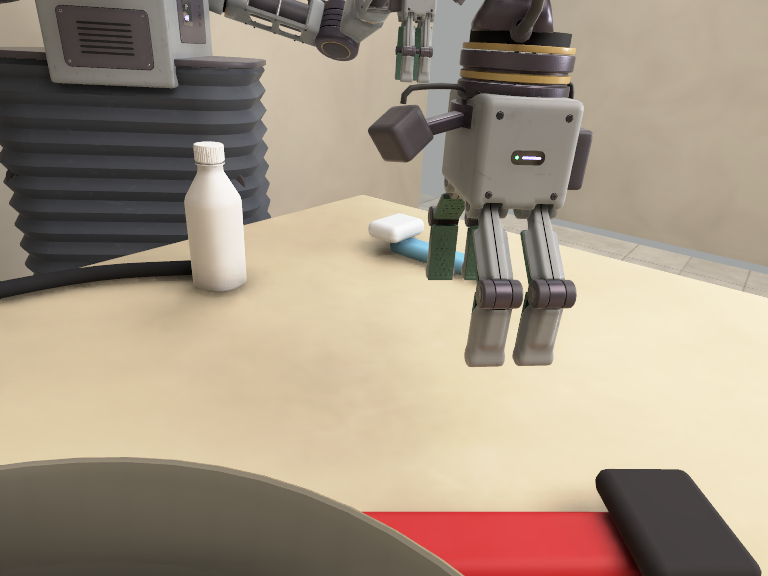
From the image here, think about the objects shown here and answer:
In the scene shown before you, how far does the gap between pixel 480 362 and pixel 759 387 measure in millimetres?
360

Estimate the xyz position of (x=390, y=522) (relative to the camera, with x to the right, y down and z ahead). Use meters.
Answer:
(0.004, 0.134, 0.292)

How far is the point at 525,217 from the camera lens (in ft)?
0.979

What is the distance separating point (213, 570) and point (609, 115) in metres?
3.599

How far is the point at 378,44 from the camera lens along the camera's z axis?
92.72 inches

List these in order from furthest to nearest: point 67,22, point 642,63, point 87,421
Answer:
point 642,63 > point 67,22 > point 87,421

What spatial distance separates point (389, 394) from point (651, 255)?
306.1 centimetres

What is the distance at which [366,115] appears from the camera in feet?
7.985

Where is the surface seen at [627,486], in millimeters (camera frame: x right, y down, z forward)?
(144, 117, 302)

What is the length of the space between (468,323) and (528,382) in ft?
0.384

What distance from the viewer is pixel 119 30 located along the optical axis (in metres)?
0.762

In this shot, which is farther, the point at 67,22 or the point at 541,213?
the point at 67,22

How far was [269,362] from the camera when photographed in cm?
48.4

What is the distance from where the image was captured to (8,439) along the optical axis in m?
0.376

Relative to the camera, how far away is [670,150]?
309.4 centimetres

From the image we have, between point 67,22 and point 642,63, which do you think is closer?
point 67,22

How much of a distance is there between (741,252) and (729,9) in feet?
4.392

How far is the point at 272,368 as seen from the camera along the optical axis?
0.475m

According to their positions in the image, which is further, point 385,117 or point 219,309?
point 219,309

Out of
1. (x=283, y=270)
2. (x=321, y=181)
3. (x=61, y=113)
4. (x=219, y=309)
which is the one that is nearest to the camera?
(x=219, y=309)

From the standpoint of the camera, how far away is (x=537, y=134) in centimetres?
27.1

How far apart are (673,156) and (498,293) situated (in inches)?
133.40

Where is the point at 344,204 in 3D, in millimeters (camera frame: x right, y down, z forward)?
(-77, -162, 993)
